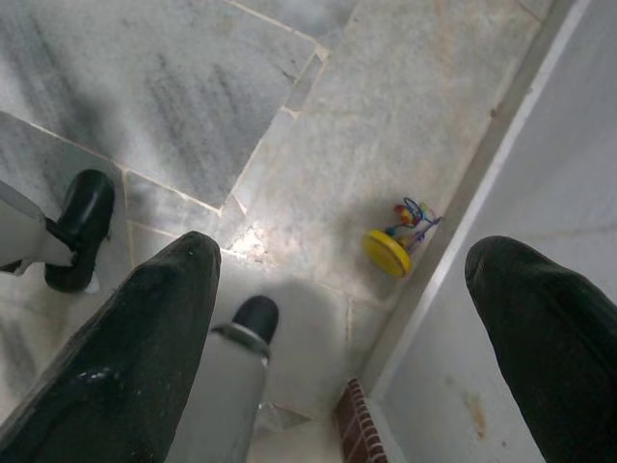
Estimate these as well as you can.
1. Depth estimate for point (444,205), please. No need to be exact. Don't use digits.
Sixty-five centimetres.
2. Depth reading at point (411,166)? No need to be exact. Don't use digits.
Sixty-five centimetres.
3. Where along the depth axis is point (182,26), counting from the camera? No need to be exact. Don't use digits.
Sixty-three centimetres.
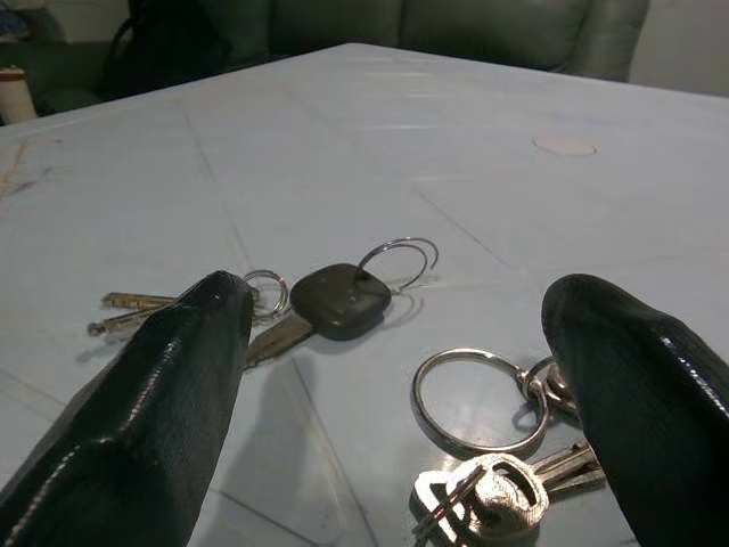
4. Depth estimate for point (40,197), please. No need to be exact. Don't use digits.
Twenty-five centimetres.
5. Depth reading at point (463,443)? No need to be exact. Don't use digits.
Thirteen centimetres.
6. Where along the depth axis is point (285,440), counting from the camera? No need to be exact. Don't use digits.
Thirteen centimetres.
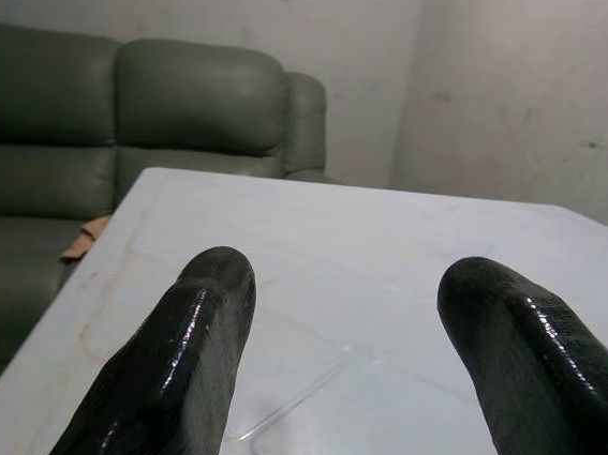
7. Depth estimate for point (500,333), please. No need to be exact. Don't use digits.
Eight centimetres.
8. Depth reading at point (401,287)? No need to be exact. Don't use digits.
Forty-three centimetres.
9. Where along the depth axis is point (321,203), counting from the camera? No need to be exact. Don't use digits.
Eighty centimetres.
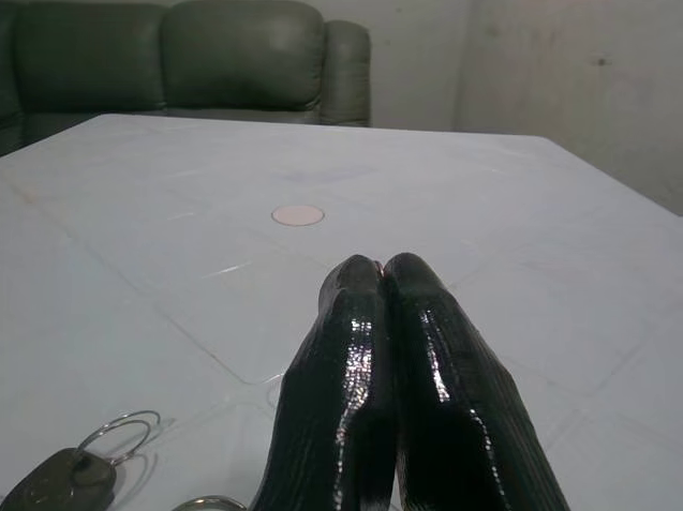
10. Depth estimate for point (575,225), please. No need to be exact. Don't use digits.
Forty-two centimetres.
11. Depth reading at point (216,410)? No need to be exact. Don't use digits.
Twenty-one centimetres.
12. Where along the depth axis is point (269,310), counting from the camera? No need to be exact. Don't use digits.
Twenty-eight centimetres.
